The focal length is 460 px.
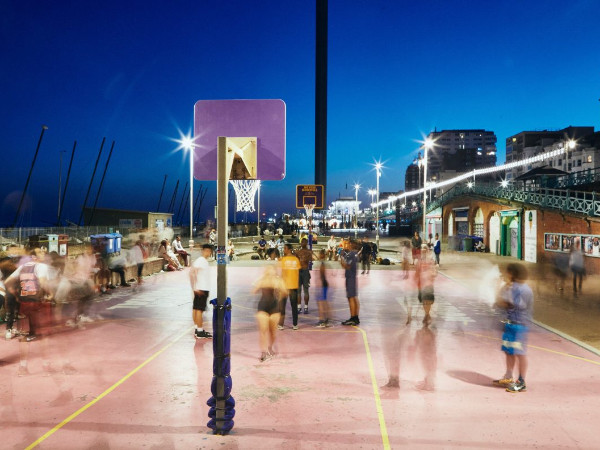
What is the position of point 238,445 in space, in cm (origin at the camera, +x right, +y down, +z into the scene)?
(-69, 250, 522)

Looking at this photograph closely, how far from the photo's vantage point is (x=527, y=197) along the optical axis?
1233 inches

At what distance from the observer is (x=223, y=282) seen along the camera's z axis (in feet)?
18.8

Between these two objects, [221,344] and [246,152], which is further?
[246,152]

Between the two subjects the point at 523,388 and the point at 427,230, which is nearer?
the point at 523,388

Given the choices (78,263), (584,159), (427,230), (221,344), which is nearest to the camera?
(221,344)

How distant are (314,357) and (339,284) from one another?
1095 centimetres

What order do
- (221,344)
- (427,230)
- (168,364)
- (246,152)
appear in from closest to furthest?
(221,344)
(246,152)
(168,364)
(427,230)

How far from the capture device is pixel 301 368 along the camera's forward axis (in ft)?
26.6

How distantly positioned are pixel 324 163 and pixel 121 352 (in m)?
33.0

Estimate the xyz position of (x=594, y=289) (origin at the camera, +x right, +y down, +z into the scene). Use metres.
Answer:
(11.16, 2.44, 17.83)

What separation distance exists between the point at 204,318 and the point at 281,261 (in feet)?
10.5

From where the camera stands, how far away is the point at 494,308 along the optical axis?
13.9 meters

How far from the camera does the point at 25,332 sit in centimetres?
1004

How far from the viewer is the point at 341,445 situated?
17.3 ft

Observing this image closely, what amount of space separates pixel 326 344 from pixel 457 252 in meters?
32.0

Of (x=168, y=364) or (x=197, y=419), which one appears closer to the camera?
(x=197, y=419)

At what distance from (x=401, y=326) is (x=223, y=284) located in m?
6.93

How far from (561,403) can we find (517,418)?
1.01m

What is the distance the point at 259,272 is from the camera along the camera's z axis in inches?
935

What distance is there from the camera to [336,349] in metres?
9.31

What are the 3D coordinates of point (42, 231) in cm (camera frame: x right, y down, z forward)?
(-1804, 48, 3204)

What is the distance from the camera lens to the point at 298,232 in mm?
51194
